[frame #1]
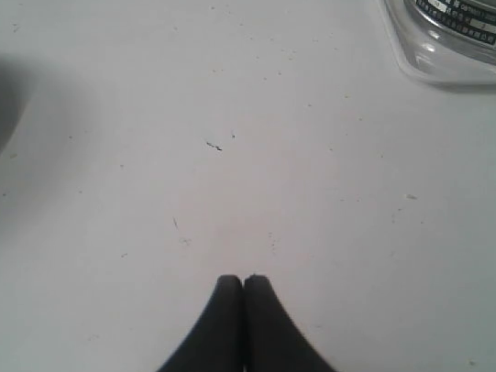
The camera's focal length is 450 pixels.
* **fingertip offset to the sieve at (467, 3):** Right: 17.1 centimetres; up: 8.2 centimetres; forward: 26.8 centimetres
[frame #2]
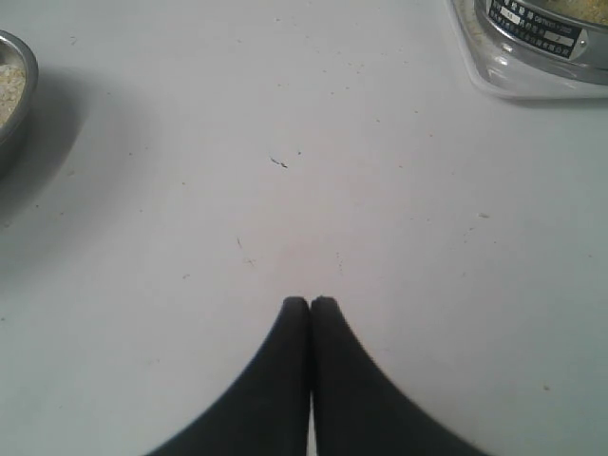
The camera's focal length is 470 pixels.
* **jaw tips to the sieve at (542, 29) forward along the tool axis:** 27.1 centimetres
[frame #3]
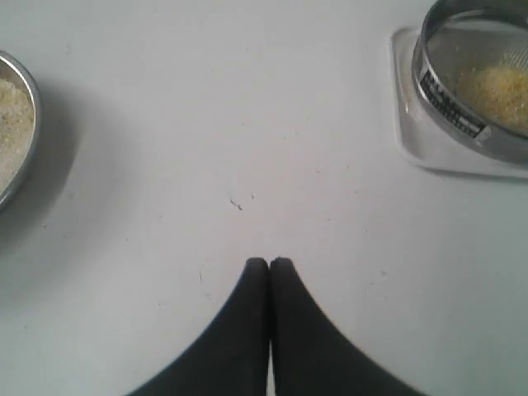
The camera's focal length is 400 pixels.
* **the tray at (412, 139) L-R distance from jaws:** Right: 14.6 centimetres
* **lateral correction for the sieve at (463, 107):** Right
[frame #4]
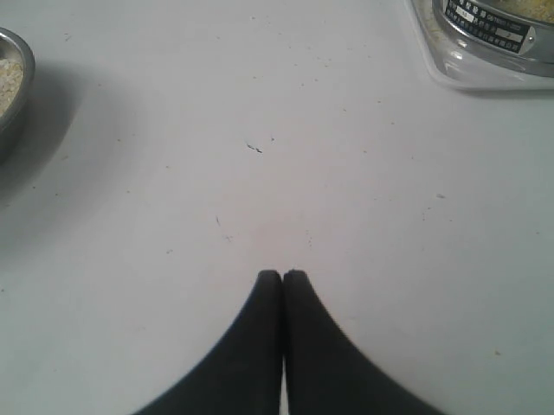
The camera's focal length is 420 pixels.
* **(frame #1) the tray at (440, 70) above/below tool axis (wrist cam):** Up: 3.3 centimetres
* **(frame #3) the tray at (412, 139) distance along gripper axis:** 28.9 centimetres
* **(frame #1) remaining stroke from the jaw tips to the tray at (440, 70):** 27.2 centimetres
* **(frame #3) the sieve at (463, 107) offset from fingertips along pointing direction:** 26.4 centimetres
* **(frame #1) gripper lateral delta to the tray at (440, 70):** Right: 16.1 centimetres
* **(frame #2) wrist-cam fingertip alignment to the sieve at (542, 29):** Right: 17.5 centimetres; up: 7.2 centimetres
